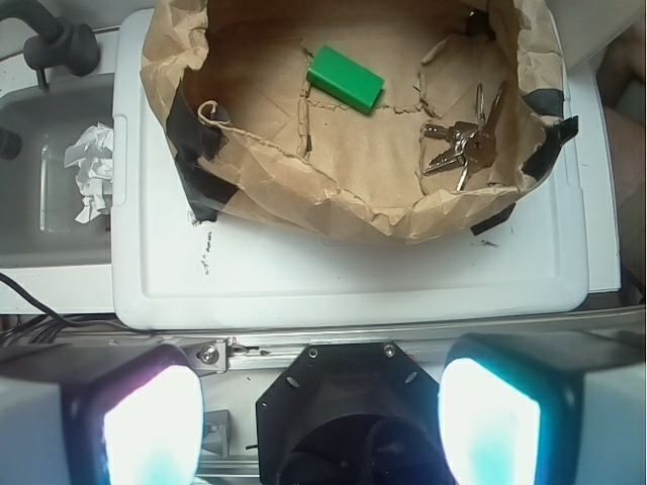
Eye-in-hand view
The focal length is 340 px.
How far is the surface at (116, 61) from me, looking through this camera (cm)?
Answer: 30.3
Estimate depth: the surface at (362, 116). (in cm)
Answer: 29.2
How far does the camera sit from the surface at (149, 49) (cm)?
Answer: 19.3
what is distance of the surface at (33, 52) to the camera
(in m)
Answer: 0.279
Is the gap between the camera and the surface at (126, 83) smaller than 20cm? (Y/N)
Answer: N
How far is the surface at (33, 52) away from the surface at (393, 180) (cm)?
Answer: 35.4
